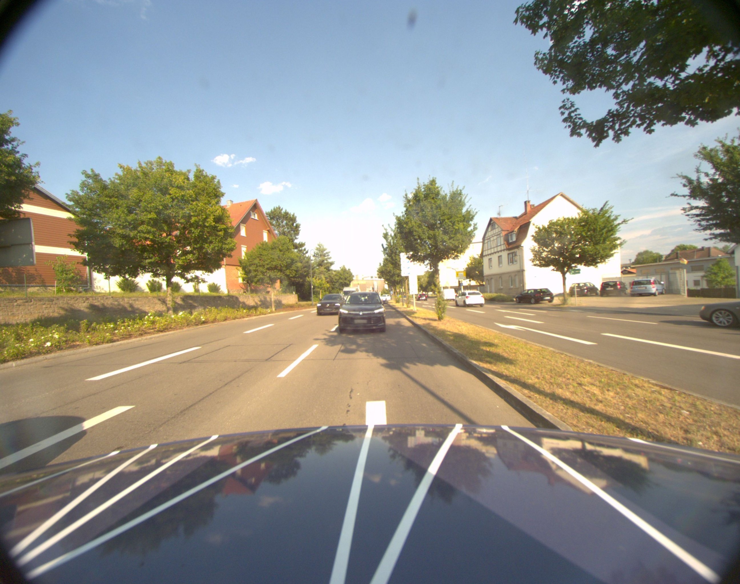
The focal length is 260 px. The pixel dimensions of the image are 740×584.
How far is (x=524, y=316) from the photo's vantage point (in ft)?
49.9

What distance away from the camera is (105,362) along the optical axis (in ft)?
23.6

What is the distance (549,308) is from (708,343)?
14.2m

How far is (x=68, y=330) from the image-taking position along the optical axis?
10333 millimetres

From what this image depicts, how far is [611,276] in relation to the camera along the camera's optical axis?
2621 inches

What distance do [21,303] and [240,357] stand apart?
16366 millimetres

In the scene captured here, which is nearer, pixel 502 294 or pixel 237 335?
pixel 237 335

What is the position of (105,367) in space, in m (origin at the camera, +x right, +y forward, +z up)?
(-6.75, 6.59, -1.86)

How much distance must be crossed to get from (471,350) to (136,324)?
12.9 meters

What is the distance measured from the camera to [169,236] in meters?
14.2

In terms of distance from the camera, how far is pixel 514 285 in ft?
110

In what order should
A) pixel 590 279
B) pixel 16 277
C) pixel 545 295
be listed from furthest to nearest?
1. pixel 590 279
2. pixel 545 295
3. pixel 16 277

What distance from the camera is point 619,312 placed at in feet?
49.7

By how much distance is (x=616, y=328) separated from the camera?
1007cm

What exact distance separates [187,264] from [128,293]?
33.4ft

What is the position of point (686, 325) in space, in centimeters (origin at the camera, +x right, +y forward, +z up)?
(1224, 1010, -118)

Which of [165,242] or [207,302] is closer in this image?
[165,242]

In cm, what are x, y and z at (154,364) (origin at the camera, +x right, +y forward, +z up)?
(-563, 675, -181)

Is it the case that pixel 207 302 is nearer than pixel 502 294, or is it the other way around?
pixel 207 302

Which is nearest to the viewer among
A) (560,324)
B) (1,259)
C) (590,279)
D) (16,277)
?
(1,259)

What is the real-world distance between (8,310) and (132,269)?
25.0 ft

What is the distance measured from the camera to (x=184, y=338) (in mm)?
10977

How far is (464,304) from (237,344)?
19.7m
